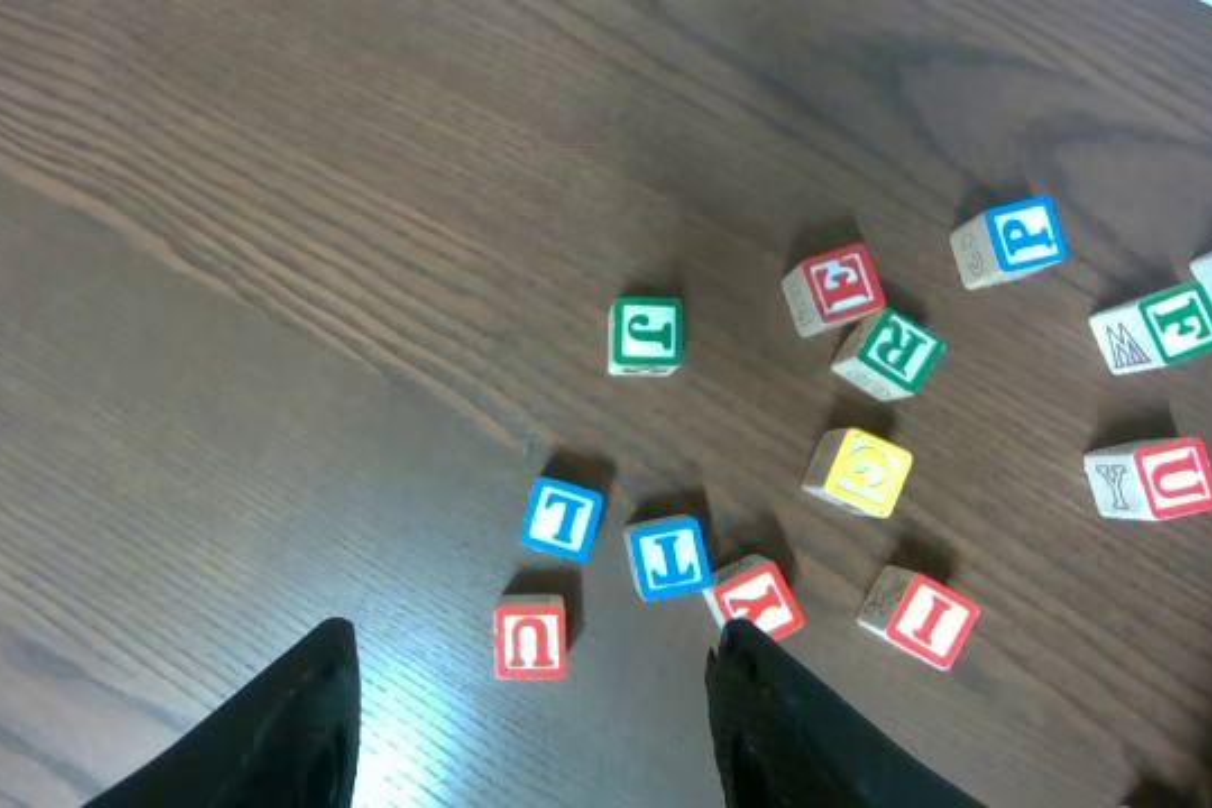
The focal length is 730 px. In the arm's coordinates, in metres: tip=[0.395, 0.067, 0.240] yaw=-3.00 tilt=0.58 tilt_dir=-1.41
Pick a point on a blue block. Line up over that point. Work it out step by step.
Blue block: pixel (564, 506)
Going straight down, the gripper lands at: (531, 545)
Error right in the picture ≈ 0.015 m
Error up in the picture ≈ 0.017 m
Picture right, in the arm's axes = (cos(yaw), sin(yaw)) = (cos(-3.00), sin(-3.00)) = (-0.990, -0.141)
Picture up, in the arm's axes = (-sin(yaw), cos(yaw)) = (0.141, -0.990)
Move = error right * picture right + error up * picture up = 0.015 * (-0.990, -0.141) + 0.017 * (0.141, -0.990) = (-0.012, -0.019) m
New position = tip + move = (0.395, 0.067) + (-0.012, -0.019) = (0.383, 0.048) m
Length of the move = sqrt((-0.012)^2 + (-0.019)^2) = 0.022 m
Lined up to begin with (within 0.02 m)? 0.022 >= 0.02, so no
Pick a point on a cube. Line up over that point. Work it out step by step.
Cube: pixel (919, 616)
Going straight down, the gripper lands at: (531, 545)
Error right in the picture ≈ 0.163 m
Error up in the picture ≈ -0.028 m
Picture right, in the arm's axes = (cos(yaw), sin(yaw)) = (cos(-3.00), sin(-3.00)) = (-0.990, -0.141)
Picture up, in the arm's axes = (-sin(yaw), cos(yaw)) = (0.141, -0.990)
Move = error right * picture right + error up * picture up = 0.163 * (-0.990, -0.141) + (-0.028) * (0.141, -0.990) = (-0.165, 0.005) m
New position = tip + move = (0.395, 0.067) + (-0.165, 0.005) = (0.230, 0.072) m
Length of the move = sqrt((-0.165)^2 + 0.005^2) = 0.165 m
Lined up to begin with (within 0.02 m)? 0.165 >= 0.02, so no
